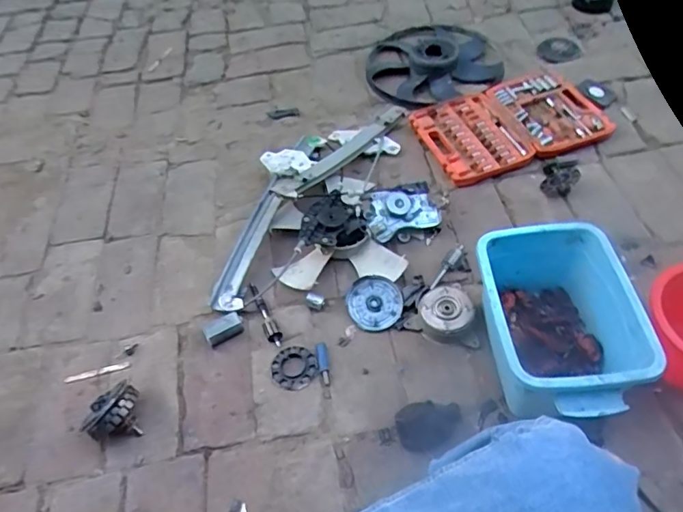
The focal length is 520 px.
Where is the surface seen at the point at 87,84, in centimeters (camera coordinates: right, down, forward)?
(-74.0, -49.9, 152.6)

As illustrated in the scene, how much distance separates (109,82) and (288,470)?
1.252 m

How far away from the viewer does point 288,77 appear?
4.403 feet

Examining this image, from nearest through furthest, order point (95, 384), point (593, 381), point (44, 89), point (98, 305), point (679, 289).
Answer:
point (593, 381) < point (679, 289) < point (95, 384) < point (98, 305) < point (44, 89)

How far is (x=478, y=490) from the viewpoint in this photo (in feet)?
0.971

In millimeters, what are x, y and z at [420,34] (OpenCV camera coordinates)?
(194, -546, 1290)

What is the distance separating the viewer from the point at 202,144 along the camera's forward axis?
1263mm

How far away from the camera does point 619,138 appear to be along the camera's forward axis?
3.627 ft

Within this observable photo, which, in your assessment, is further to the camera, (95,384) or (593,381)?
(95,384)

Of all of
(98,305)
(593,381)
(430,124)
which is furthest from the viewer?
(430,124)

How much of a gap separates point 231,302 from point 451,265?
40.0cm

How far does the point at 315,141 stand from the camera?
3.863ft

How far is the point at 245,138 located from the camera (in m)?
1.251

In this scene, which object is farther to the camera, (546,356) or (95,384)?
(95,384)

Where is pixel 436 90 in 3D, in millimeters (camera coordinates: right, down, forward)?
(225, -392, 1238)

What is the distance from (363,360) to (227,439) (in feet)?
0.816

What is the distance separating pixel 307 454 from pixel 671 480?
20.15 inches

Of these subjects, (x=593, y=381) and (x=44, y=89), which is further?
(x=44, y=89)

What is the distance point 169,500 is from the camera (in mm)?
760

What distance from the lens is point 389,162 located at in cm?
112.4

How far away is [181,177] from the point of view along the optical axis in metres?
1.194

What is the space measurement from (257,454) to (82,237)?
0.658m

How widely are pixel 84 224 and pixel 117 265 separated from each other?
0.189m
